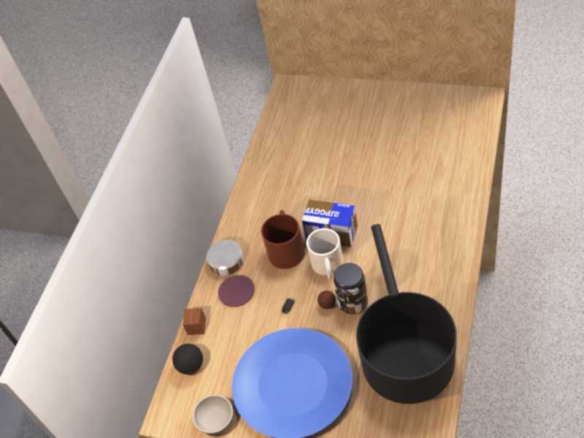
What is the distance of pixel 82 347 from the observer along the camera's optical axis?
6.244 feet

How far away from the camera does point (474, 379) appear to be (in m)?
2.598

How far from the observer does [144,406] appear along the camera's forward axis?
7.455 ft

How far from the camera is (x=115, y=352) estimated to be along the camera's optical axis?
2067 millimetres

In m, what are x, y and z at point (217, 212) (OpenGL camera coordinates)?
(-0.242, 0.023, -2.657)

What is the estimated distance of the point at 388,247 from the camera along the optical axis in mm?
1901

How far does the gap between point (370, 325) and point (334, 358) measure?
0.105 meters

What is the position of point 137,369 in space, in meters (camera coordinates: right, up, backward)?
(-0.418, -0.406, -2.201)

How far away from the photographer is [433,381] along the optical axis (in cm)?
159.5

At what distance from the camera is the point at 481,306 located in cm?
275.7

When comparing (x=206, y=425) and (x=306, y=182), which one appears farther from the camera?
(x=306, y=182)

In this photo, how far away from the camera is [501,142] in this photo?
2329 mm

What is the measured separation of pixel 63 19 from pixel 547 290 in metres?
2.759

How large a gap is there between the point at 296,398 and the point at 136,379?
667 mm

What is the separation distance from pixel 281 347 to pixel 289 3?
914 millimetres

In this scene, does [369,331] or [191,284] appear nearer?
[369,331]

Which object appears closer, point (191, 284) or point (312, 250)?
point (312, 250)
